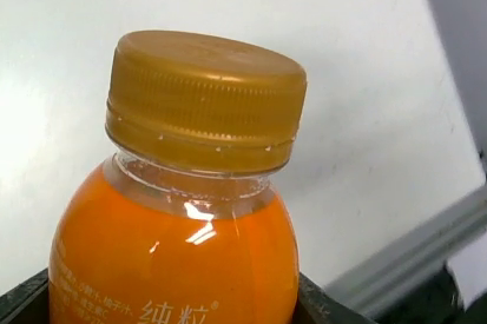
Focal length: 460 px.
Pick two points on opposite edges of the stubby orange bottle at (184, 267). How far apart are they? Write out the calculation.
True span ≈ 5.7 cm
Endpoints: (51, 262), (297, 273)
Apparent span = sqrt((297 - 51)^2 + (273 - 262)^2) = 246 px
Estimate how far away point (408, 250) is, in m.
0.522
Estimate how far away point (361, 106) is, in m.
0.504
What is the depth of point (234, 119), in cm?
8.6
